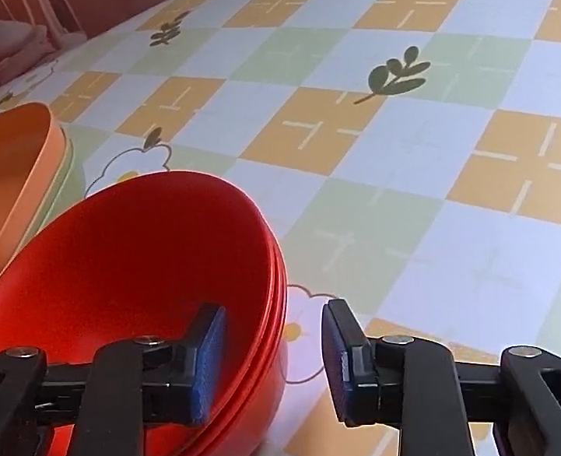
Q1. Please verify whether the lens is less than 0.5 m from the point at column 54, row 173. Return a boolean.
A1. true

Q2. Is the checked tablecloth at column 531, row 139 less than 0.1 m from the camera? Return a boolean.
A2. false

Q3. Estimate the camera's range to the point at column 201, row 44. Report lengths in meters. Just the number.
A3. 0.40

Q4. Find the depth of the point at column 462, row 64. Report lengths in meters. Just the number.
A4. 0.27

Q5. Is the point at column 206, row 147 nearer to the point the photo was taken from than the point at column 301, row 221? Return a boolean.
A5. false

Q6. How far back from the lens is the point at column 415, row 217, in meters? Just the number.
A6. 0.23

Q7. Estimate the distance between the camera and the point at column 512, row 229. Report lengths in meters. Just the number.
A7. 0.20

